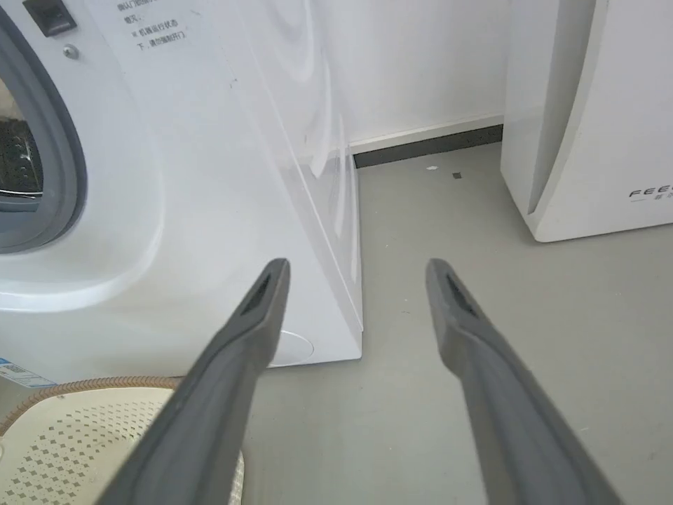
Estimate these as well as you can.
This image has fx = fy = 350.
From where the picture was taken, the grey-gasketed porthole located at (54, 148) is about 267 millimeters away.
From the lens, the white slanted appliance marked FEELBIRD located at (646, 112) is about 363 millimeters away.
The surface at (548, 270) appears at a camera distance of 533 millimeters.
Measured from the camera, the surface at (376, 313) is 568 millimeters away.
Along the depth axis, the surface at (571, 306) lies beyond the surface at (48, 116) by 237 millimeters.
